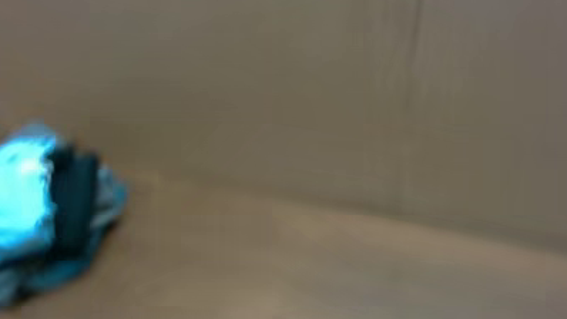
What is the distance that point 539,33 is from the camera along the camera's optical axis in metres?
0.53

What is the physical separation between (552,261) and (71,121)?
33.70 inches

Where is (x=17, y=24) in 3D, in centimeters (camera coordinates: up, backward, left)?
(22.9, -78.9, 45.4)

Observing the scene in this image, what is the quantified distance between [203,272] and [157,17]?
379mm

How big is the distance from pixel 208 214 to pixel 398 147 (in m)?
0.33

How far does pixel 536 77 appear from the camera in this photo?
556 mm

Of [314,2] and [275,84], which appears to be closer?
[314,2]

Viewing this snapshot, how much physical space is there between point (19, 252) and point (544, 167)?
69.5cm

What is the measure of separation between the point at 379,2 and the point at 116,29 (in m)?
0.41

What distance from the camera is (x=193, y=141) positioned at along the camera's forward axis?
0.81 m

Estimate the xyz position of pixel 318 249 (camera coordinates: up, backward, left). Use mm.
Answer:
(-138, -697, -52)

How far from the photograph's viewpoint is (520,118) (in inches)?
23.32

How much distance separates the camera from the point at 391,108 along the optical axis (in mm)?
645

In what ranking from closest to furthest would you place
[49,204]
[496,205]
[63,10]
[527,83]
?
[527,83], [49,204], [496,205], [63,10]

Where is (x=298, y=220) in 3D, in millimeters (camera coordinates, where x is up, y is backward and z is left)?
(-100, -756, -24)

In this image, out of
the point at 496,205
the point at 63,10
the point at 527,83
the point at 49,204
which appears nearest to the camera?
the point at 527,83

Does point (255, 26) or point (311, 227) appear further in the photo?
point (311, 227)

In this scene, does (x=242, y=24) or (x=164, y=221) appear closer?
(x=242, y=24)

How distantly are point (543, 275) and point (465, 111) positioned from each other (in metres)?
0.26

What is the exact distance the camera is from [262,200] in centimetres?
80.4

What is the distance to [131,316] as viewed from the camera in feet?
1.98

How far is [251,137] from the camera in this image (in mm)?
756

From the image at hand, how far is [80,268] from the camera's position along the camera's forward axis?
67.4cm
